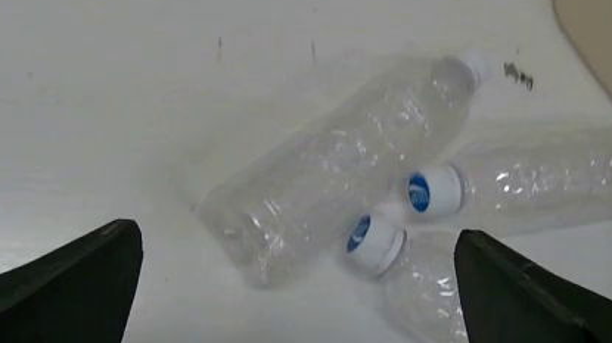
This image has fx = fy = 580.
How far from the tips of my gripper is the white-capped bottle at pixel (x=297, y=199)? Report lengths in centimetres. The distance separating the white-capped bottle at pixel (x=297, y=199) from the fingertips is 20.8cm.
